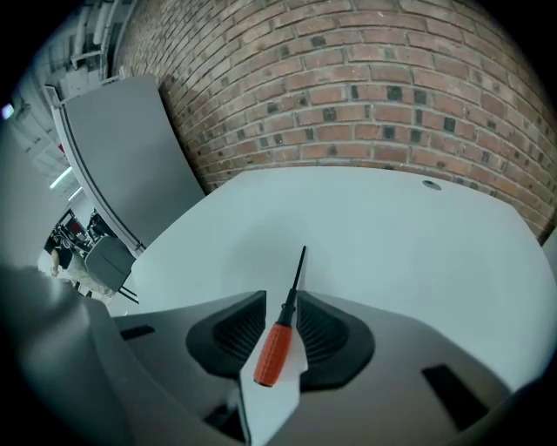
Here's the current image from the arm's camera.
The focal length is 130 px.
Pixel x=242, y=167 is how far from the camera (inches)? 24.4 inches
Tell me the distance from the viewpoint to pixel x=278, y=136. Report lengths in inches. 17.4 inches
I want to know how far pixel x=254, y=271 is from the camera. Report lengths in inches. 7.8 inches
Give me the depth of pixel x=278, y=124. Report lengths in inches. 16.0 inches
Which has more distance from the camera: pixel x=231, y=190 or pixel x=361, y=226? pixel x=231, y=190
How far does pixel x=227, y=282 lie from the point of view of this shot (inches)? 7.5 inches
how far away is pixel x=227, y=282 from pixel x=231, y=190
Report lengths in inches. 14.8 inches
